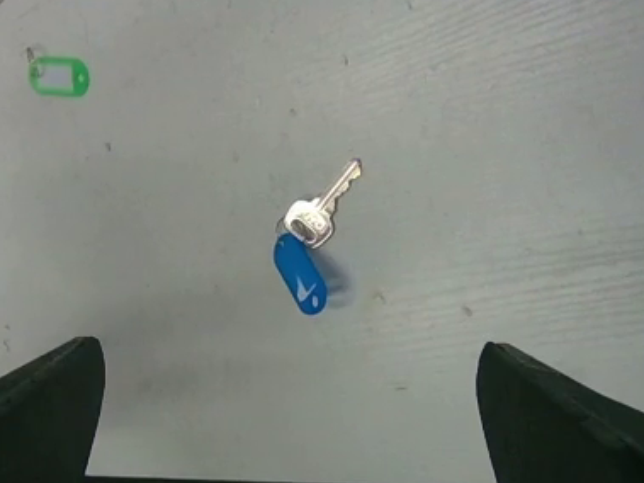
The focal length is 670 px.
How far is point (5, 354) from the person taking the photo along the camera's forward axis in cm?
50.3

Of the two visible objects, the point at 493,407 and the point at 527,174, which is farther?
the point at 527,174

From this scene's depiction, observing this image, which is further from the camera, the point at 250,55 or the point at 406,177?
the point at 250,55

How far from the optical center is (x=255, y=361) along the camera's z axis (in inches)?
15.21

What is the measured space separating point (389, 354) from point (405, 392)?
0.069ft

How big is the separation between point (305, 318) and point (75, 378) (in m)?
0.24

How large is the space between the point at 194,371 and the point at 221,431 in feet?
0.13

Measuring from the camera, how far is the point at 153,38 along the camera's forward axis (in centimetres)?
36.9

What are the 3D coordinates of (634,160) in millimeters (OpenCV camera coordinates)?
(125, -32, 270)

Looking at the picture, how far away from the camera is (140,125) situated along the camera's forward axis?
1.273 feet

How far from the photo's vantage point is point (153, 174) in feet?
1.28

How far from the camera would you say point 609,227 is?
280mm

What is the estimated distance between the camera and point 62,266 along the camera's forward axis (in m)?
0.45

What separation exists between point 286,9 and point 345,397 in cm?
20.2

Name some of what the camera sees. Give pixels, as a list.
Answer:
- blue keyring (301, 276)

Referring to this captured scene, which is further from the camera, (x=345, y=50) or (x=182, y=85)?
(x=182, y=85)

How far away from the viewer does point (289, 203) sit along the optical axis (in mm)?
352

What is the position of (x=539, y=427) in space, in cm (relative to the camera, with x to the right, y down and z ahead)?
(3.6, 3.1, 11.0)
